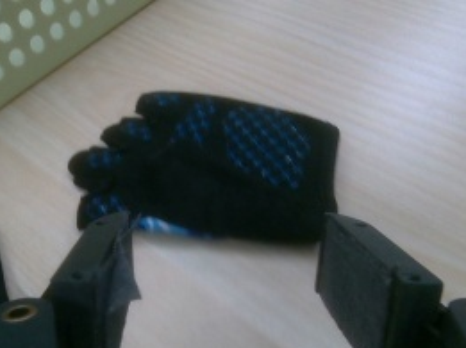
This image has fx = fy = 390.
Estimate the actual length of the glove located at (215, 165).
12.2cm.
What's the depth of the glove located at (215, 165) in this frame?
17.7cm.
